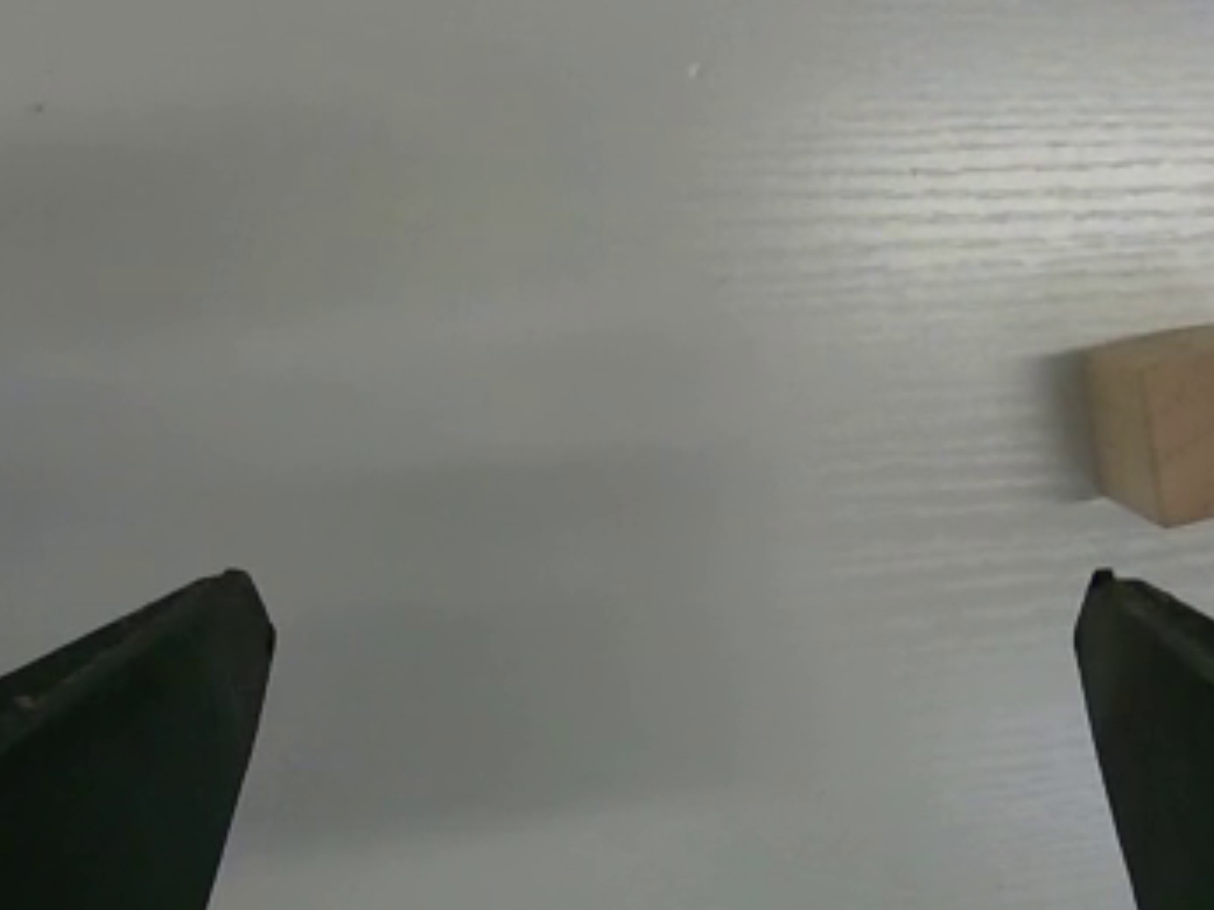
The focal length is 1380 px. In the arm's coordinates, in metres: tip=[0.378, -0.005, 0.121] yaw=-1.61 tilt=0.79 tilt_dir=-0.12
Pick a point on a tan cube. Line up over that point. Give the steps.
Tan cube: at (1198, 432)
Spot straight below the gripper: (642, 480)
Error right in the image ~ 0.097 m
Error up in the image ~ 0.010 m
Image right, in the arm's axes = (cos(yaw), sin(yaw)) = (cos(-1.61), sin(-1.61)) = (-0.039, -0.999)
Image up, in the arm's axes = (-sin(yaw), cos(yaw)) = (0.999, -0.039)
Move = error right * image right + error up * image up = 0.097 * (-0.039, -0.999) + 0.010 * (0.999, -0.039) = (0.006, -0.097) m
New position = tip + move = (0.378, -0.005) + (0.006, -0.097) = (0.384, -0.102) m
Length of the move = sqrt(0.006**2 + (-0.097)**2) = 0.097 m
Lined up already (within 0.02 m)? 0.097 >= 0.02, so no
